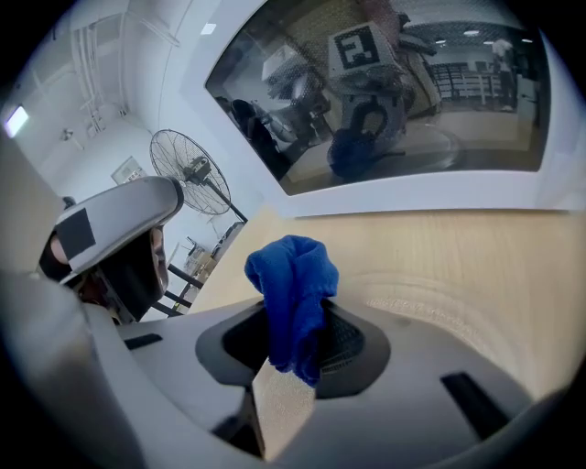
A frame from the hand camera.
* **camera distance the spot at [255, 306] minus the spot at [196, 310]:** -14 centimeters
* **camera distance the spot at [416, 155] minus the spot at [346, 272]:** -5 centimeters
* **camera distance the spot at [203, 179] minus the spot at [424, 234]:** 84 centimeters
